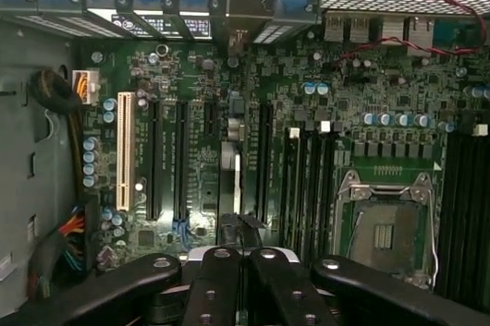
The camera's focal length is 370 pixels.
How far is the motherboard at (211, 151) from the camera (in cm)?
27.8
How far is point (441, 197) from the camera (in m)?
0.278
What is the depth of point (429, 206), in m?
0.274
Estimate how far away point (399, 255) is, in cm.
27.9
